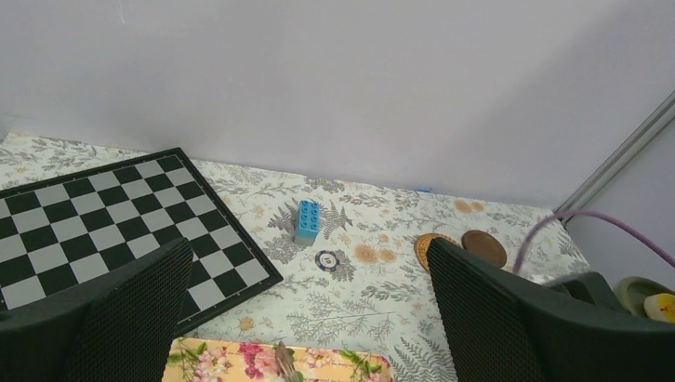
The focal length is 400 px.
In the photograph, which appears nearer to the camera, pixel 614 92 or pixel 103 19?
pixel 103 19

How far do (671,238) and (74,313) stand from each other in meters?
0.977

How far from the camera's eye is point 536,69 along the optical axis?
0.689 m

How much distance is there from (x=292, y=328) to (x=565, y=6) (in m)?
0.622

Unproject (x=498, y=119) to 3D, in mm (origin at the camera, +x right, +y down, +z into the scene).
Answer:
(297, -132, 753)

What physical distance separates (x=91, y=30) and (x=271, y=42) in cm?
24.8

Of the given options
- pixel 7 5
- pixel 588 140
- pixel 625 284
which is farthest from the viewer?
pixel 588 140

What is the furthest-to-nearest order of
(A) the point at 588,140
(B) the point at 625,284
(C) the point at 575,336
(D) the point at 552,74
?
(A) the point at 588,140, (D) the point at 552,74, (B) the point at 625,284, (C) the point at 575,336

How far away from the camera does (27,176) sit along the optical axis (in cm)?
57.7

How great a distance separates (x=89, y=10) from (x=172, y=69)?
4.96 inches

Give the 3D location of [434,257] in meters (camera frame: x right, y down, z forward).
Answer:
(0.034, 0.024, 0.143)

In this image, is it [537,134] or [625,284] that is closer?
[625,284]

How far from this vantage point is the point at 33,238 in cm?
48.9

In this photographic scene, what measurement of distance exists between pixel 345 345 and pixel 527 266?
430mm

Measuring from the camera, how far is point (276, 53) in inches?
23.55

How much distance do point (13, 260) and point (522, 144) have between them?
0.855 meters

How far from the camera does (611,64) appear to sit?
2.311 feet

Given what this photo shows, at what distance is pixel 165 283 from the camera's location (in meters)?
0.119

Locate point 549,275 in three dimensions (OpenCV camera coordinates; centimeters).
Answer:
(40.3, 16.2, 78.1)

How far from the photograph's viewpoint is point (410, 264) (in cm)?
69.0

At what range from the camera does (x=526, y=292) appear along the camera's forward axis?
9.4 cm

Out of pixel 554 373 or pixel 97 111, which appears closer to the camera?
pixel 554 373

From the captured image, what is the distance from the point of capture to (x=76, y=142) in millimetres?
653
